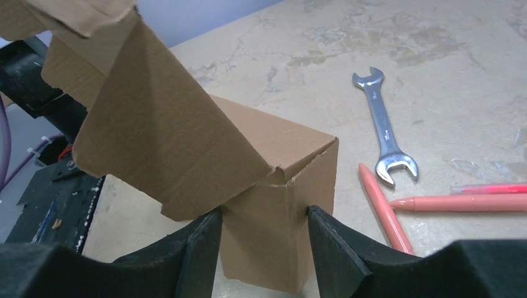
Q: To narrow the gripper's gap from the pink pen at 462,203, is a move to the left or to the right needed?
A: Right.
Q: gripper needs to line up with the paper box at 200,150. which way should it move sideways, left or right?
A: Left.
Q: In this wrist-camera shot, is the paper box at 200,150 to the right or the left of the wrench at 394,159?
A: Left.
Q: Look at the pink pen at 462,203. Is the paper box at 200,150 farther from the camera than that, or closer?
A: Closer.
